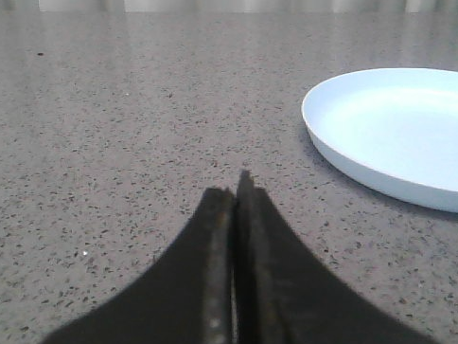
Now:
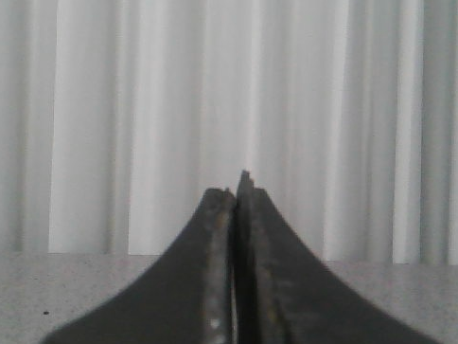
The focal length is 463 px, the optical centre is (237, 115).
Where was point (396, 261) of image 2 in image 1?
[409, 9]
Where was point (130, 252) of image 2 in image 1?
[127, 9]
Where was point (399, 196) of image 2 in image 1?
out of view
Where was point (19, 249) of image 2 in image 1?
[10, 10]
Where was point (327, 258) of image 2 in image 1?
[337, 11]
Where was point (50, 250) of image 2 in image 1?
[42, 8]
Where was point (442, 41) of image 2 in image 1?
out of view
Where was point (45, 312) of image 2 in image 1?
[42, 55]
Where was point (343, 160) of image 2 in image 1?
out of view
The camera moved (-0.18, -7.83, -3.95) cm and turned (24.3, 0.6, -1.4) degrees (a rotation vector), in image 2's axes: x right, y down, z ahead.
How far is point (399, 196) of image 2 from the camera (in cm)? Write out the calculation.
In image 1: out of view, so can't triangulate
Depth: about 73.1 cm
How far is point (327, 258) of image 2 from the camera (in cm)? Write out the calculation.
In image 1: (337, 11)
Lens distortion: small
With the camera's turn undone = (337, 11) rotated by (-24.3, -0.6, 1.4) degrees = (332, 213)
Disparity in y = 213 - 258 = -45 px
Pixels from centre = 213 - 115 = 98 px
Depth = (focal length * move down - pixels from centre * move ahead) / disparity = (463 * (-7.83) - 98 * (-3.95)) / (-45) = (-3625.29 - (-387.1)) / (-45) = -3238.19 / (-45) = 72.0 cm
